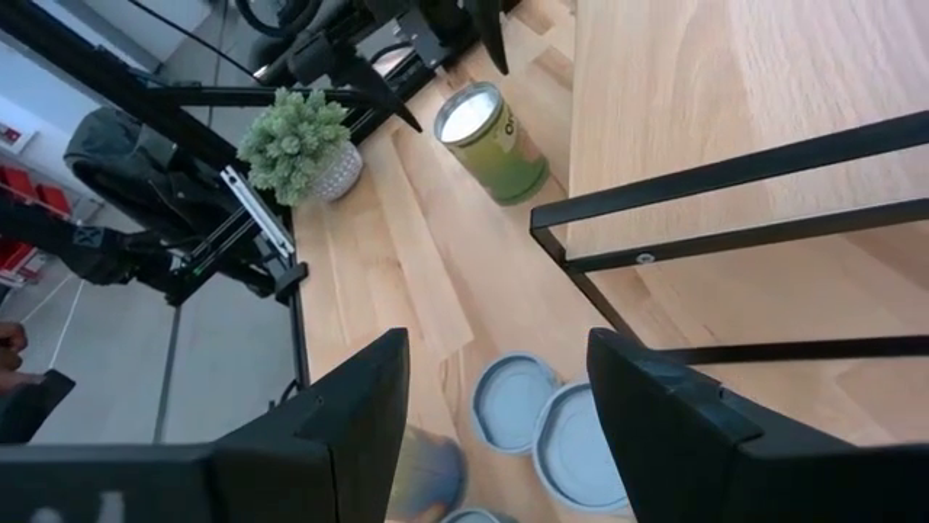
How far off is the yellow-green labelled can seen at [479, 131] from whoever took this picture? (Unit: millimetres)

382 millimeters.

From end to end, how long is the yellow-green labelled can seen at [479, 131]? (Unit: millimetres)

116 millimeters.

How wide does the hand have to open to take the plant? (Unit: millimetres)

102 millimeters.

